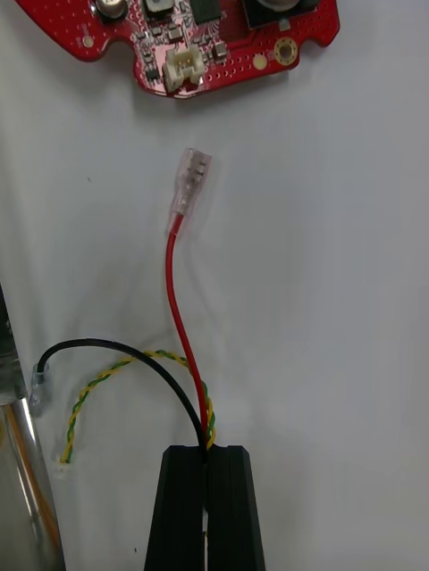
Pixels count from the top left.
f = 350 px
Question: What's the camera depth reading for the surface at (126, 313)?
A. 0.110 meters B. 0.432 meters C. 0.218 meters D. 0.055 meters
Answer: A

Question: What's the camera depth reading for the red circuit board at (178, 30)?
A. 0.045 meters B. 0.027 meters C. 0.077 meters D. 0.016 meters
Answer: C

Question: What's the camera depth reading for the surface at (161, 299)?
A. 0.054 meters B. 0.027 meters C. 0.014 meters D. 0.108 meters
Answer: D

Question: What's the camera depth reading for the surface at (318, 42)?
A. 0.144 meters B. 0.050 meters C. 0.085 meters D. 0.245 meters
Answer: C

